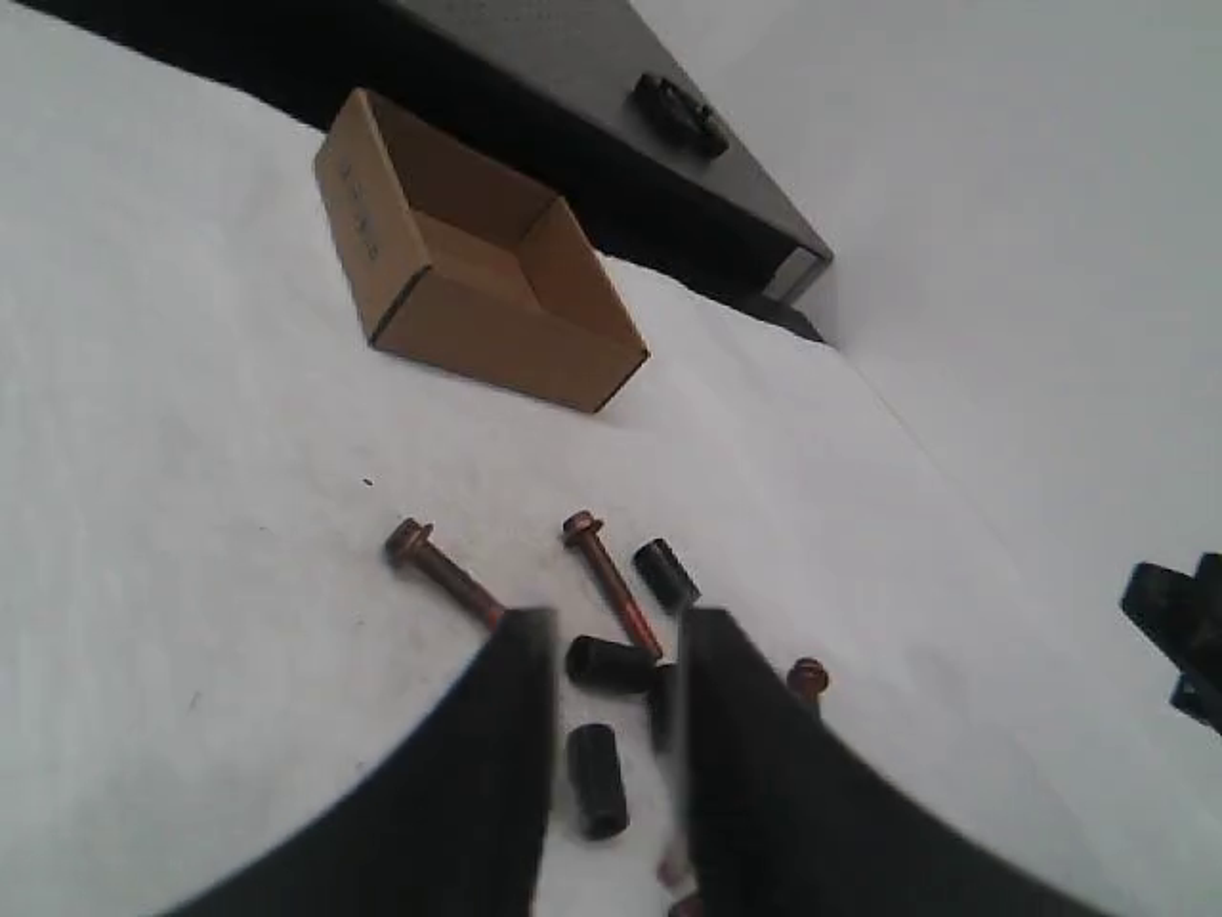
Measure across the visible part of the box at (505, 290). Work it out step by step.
Physical size ≈ 20.2 cm
Edges: (320, 190), (640, 364)
Size in pixels = √((640 - 320)² + (364 - 190)²) = 364 px
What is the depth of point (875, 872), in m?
0.07
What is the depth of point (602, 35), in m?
1.07
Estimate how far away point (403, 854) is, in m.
0.07
